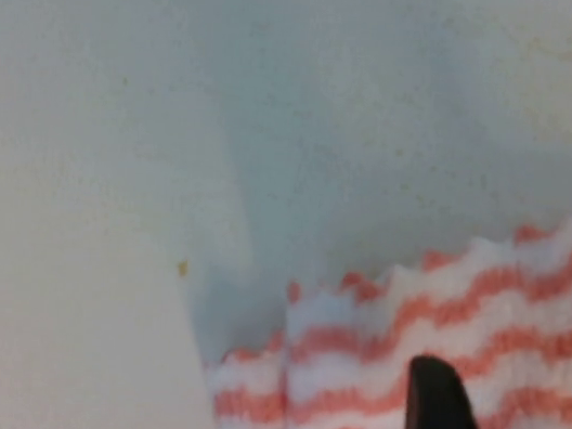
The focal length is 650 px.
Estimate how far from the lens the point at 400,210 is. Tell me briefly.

The point at 400,210 sits 188 millimetres from the camera.

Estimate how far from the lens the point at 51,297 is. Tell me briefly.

The point at 51,297 sits 185 millimetres from the camera.

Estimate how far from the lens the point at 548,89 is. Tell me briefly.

The point at 548,89 sits 197 millimetres from the camera.

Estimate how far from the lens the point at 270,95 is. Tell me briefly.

The point at 270,95 sits 192 millimetres from the camera.

